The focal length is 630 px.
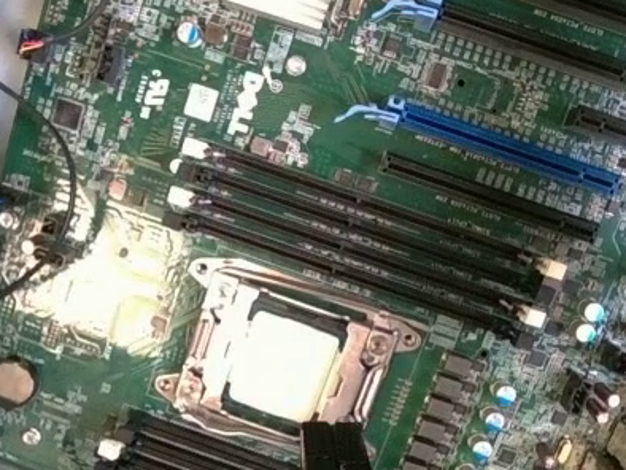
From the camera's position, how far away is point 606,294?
0.262 meters

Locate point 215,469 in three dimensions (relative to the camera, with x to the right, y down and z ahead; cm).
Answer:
(-4.3, 10.4, 27.2)

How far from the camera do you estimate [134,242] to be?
264mm

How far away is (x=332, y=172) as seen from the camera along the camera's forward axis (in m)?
0.258

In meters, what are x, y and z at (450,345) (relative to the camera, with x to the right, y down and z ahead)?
(0.058, 0.047, 0.266)

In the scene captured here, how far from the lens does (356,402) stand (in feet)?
0.869

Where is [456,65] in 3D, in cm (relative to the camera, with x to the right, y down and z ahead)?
(5.7, -6.7, 25.1)

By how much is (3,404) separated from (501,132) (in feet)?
0.799

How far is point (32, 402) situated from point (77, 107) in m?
0.134

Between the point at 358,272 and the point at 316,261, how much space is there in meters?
0.018

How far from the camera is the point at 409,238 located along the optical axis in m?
0.258

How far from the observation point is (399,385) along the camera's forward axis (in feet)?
0.881

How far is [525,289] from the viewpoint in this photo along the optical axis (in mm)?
254

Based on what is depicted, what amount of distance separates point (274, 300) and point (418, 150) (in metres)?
0.086

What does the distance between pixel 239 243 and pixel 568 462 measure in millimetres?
171

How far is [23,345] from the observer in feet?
0.895

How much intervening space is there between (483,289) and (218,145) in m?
0.124

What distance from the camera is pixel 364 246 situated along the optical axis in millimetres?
259
